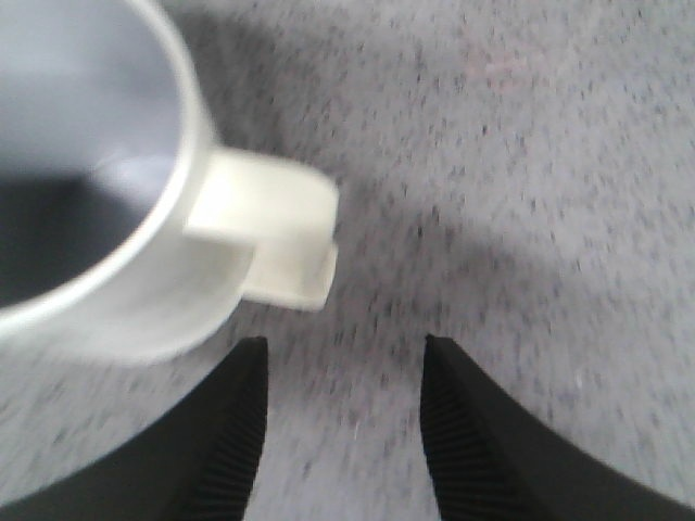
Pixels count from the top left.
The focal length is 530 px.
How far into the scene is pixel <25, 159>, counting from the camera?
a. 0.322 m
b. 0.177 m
b.
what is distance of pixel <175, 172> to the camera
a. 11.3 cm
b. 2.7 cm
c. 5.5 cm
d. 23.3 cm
a.
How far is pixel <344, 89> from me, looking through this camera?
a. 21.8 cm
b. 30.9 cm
a.
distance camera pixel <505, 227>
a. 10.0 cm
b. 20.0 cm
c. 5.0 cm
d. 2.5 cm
b.
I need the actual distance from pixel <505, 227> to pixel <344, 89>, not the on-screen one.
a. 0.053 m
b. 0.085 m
b.
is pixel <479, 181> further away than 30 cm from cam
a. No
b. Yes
a.
